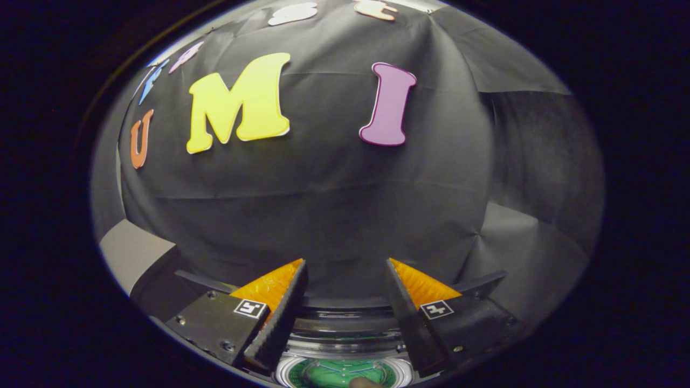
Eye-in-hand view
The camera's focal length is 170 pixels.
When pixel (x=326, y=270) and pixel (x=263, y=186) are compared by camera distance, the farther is pixel (x=326, y=270).
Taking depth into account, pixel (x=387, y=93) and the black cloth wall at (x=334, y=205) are 39.9 centimeters apart.
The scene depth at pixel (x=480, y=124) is 35.4 centimeters.
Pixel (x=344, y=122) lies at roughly 41.2 centimeters from the camera.
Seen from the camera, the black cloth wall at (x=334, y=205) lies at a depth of 49.8 centimeters.
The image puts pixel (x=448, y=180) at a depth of 44.5 centimeters.
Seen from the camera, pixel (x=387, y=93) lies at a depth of 38.7 centimeters.
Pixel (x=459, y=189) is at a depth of 43.6 centimeters.
